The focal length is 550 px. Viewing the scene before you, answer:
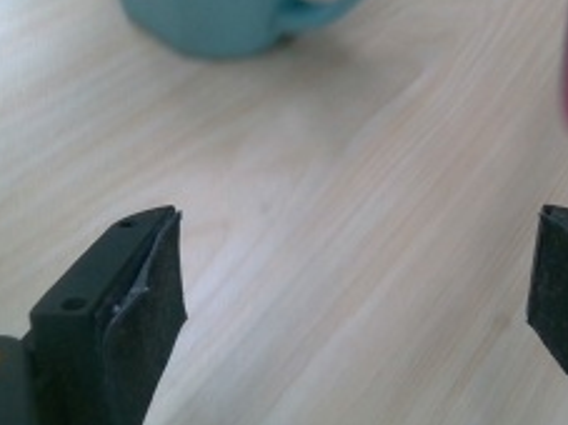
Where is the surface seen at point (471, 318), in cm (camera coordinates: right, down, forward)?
(6.0, 3.4, 17.3)

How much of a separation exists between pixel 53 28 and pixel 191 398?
15.0 centimetres

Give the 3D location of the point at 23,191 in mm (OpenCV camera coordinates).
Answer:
(-81, -7, 172)

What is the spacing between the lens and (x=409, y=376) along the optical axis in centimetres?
16.0

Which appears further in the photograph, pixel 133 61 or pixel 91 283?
pixel 133 61

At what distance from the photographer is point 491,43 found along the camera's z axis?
249mm

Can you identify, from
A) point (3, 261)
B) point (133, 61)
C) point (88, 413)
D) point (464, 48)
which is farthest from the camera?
point (464, 48)

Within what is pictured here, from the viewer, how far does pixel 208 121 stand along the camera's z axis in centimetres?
19.8

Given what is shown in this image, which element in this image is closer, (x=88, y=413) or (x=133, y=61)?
(x=88, y=413)

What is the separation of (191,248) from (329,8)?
0.314 feet

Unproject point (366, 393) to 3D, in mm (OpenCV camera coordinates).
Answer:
(24, 52, 155)

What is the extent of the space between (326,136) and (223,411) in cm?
10.4

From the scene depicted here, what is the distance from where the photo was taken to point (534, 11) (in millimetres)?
269

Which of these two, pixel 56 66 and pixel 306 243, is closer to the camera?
pixel 306 243

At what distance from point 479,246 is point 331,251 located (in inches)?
2.11

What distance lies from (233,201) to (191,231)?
0.02 metres

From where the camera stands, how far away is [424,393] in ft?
0.52

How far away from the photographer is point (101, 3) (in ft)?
0.72

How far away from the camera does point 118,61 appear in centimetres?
20.6

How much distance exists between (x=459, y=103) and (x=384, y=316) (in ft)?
0.34

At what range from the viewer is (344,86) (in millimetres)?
218

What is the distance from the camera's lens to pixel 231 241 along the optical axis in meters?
0.17

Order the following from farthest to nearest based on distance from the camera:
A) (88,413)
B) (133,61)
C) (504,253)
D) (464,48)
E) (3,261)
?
1. (464,48)
2. (133,61)
3. (504,253)
4. (3,261)
5. (88,413)
